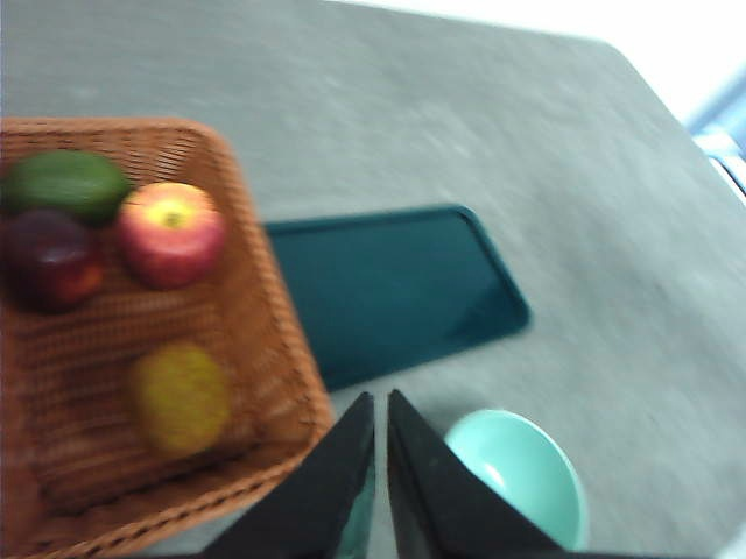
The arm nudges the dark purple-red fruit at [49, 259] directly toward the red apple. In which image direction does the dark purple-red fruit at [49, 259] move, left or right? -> right
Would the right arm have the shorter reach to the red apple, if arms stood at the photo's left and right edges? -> no
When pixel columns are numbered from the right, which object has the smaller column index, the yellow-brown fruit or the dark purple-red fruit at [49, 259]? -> the yellow-brown fruit
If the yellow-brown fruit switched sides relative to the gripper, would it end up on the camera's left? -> no
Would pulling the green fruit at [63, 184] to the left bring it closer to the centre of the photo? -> no
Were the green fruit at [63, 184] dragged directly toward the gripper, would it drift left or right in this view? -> right
